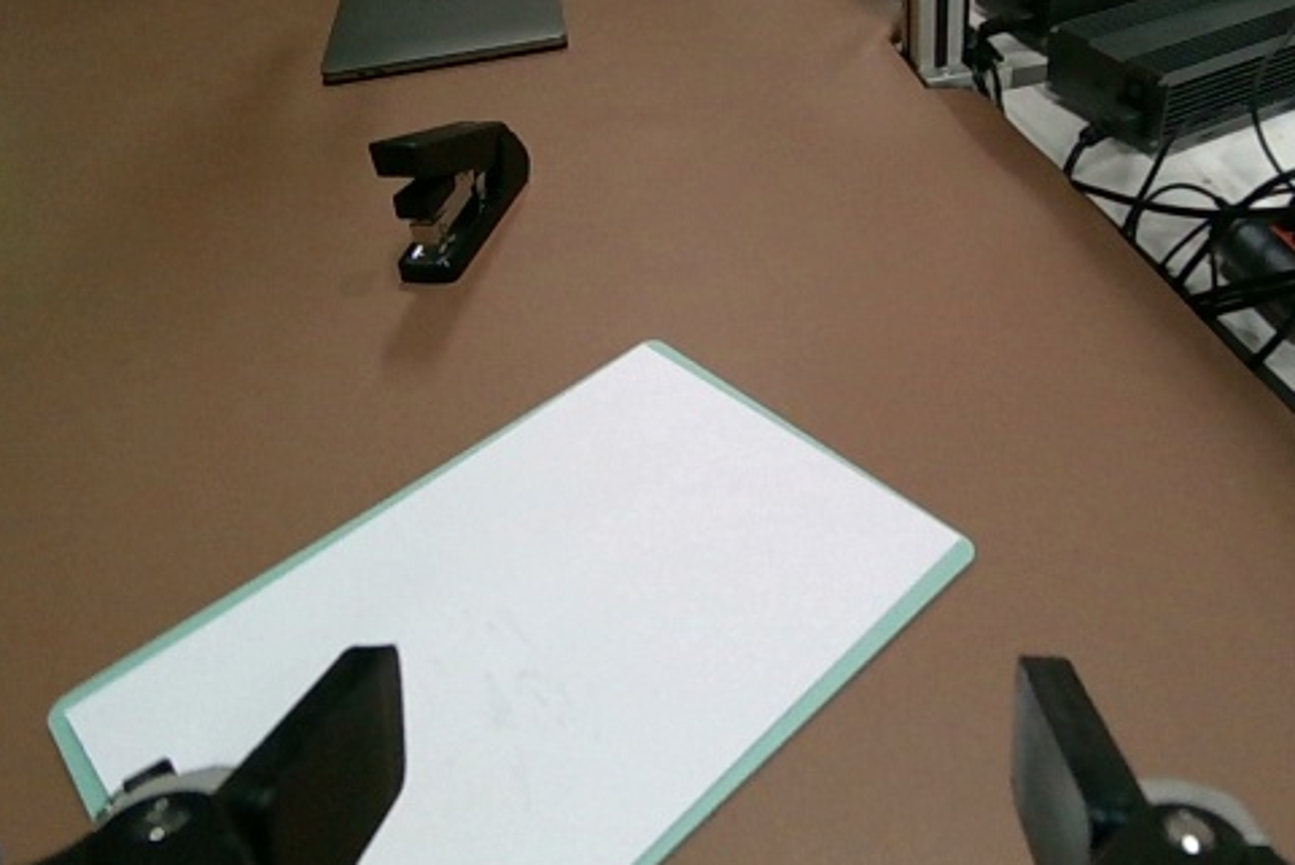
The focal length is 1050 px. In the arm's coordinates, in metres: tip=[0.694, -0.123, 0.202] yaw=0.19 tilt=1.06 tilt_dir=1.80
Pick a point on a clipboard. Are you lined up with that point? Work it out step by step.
Clipboard: at (526, 645)
Where the gripper would land, going straight down: below the image
Error right in the image: about -0.106 m
Error up in the image: about 0.159 m
Image right, in the arm's axes = (cos(yaw), sin(yaw)) = (cos(0.19), sin(0.19)) = (0.982, 0.189)
Image up, in the arm's axes = (-sin(yaw), cos(yaw)) = (-0.189, 0.982)
Move = error right * image right + error up * image up = -0.106 * (0.982, 0.189) + 0.159 * (-0.189, 0.982) = (-0.134, 0.136) m
Target = tip + move = (0.694, -0.123) + (-0.134, 0.136) = (0.560, 0.013) m
Length of the move = sqrt((-0.134)^2 + 0.136^2) = 0.191 m
Lined up (within 0.02 m)? 0.191 >= 0.02, so no
